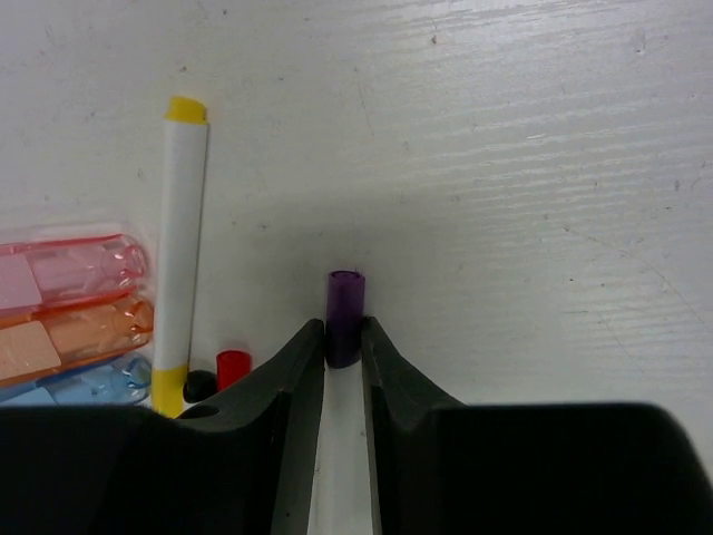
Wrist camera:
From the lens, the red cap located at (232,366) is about 16 centimetres away.
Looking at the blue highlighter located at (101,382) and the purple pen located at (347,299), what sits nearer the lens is the purple pen.
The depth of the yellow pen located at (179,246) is 14 centimetres.
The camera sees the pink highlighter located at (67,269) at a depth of 15 centimetres.
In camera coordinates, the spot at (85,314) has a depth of 15 centimetres.
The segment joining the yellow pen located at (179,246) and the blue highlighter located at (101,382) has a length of 6 centimetres.
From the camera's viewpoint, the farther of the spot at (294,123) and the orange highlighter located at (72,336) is the orange highlighter located at (72,336).
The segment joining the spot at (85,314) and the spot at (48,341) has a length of 2 centimetres.
